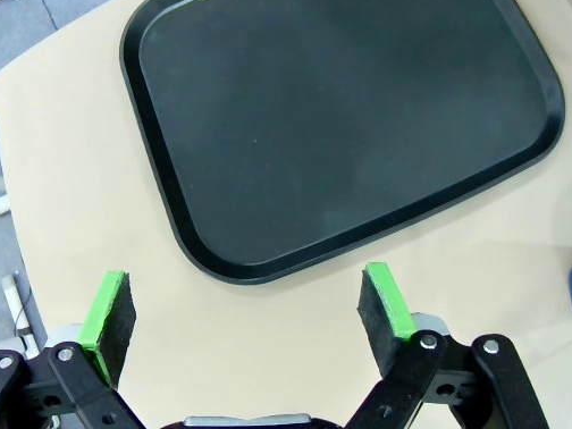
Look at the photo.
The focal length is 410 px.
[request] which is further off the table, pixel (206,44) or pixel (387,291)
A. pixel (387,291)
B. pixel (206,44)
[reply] A. pixel (387,291)
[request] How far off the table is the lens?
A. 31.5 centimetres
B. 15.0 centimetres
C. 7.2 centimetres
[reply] A. 31.5 centimetres
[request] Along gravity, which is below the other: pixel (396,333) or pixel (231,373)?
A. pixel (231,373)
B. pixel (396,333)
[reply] A. pixel (231,373)
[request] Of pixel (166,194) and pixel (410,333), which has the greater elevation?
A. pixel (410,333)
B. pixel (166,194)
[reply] A. pixel (410,333)
